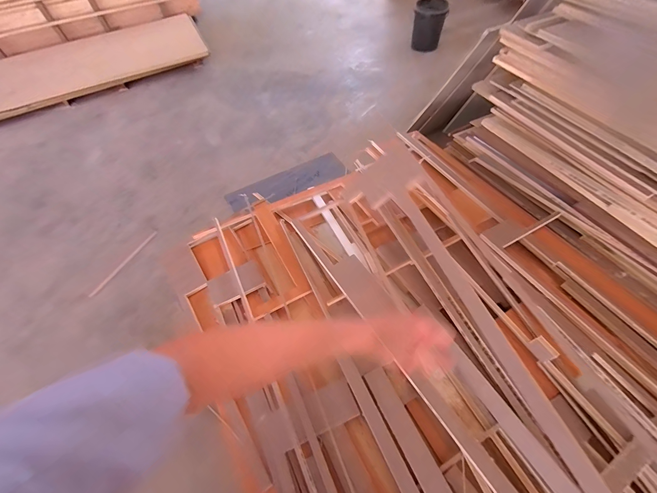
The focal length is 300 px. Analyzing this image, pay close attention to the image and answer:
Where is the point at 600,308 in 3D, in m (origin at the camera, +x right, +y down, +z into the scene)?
(0.897, 0.203, 0.978)

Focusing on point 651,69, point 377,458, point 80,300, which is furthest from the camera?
point 80,300

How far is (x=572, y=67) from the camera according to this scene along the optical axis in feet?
3.405

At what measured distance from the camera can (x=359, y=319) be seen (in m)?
1.003

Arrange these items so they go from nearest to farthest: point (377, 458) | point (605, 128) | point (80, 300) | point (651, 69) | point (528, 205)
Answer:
point (377, 458), point (651, 69), point (605, 128), point (528, 205), point (80, 300)

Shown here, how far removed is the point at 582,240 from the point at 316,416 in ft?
4.013

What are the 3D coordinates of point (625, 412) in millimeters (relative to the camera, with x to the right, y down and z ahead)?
(769, 429, 767)

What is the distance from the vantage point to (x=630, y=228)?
106.3 cm

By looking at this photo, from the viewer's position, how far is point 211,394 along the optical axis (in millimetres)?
319

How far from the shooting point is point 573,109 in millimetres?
1083

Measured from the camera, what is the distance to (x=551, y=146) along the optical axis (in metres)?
1.186

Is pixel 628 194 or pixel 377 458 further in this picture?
pixel 628 194

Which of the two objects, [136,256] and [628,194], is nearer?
[628,194]

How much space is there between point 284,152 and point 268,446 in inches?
77.39

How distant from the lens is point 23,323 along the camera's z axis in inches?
68.85

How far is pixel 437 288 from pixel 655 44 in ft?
3.018

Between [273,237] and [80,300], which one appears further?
[80,300]

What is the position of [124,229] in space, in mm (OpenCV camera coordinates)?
(-1397, -118, 2028)

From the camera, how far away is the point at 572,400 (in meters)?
0.830

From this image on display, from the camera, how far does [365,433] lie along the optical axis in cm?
79.1

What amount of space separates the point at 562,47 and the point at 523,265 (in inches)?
30.66

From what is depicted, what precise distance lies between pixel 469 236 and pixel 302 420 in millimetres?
868

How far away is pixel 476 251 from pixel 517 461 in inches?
25.62
